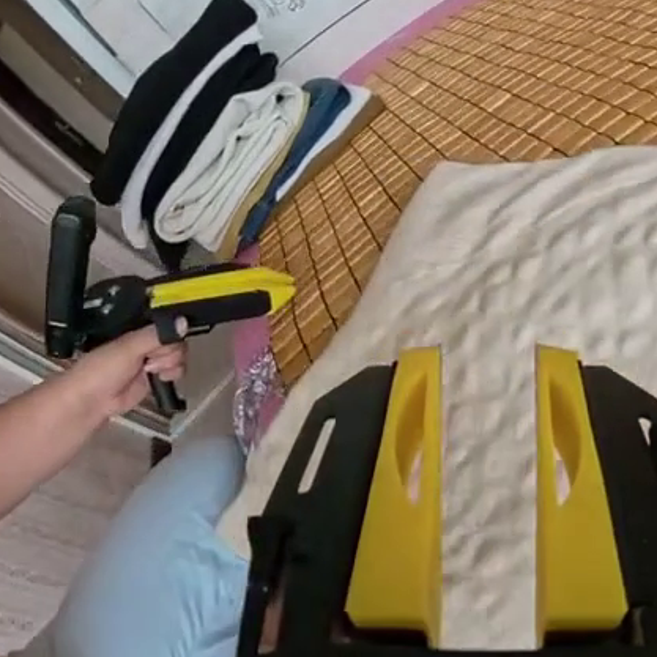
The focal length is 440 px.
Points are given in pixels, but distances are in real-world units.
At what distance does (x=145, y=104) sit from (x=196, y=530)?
0.57m

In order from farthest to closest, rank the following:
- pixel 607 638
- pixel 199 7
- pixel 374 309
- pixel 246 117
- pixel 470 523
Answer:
pixel 199 7
pixel 246 117
pixel 374 309
pixel 470 523
pixel 607 638

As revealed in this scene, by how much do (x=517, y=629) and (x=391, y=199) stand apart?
0.46 meters

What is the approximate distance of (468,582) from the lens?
0.23m

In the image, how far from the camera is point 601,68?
1.309 feet

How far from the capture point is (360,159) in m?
0.64

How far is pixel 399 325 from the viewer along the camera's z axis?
1.189ft

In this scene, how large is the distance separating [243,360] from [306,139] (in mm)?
349

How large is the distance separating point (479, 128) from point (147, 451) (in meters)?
1.71

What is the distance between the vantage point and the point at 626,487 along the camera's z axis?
2.44 inches

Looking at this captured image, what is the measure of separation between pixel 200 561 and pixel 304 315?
0.28 metres

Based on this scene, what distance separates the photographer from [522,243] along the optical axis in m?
0.32

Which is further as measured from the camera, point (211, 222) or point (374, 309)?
point (211, 222)

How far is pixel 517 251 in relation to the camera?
32.3 centimetres

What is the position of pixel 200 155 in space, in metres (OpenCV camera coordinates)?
(-0.198, -0.247, 0.636)

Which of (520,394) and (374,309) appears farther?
(374,309)

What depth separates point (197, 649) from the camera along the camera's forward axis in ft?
1.26

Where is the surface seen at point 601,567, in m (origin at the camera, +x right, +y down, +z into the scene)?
(0.039, 0.037, 0.052)

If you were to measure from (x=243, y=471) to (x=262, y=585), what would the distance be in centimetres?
44.4

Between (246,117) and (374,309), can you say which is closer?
(374,309)

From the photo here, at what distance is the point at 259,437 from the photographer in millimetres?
461

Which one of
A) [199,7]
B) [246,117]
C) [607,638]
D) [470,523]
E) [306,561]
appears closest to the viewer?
[607,638]

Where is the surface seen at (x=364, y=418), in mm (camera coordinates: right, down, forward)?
(7, 19, 95)
